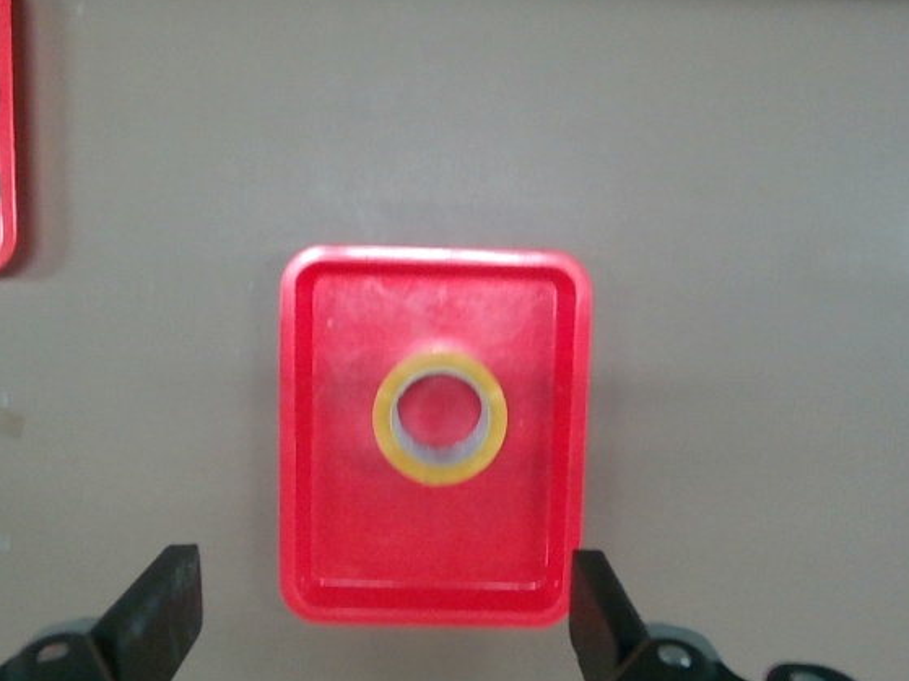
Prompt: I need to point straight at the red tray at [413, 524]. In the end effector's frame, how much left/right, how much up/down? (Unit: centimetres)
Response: 0.3 cm to the left; 16.0 cm down.

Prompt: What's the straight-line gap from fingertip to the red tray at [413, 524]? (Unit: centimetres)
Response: 42.9 cm.

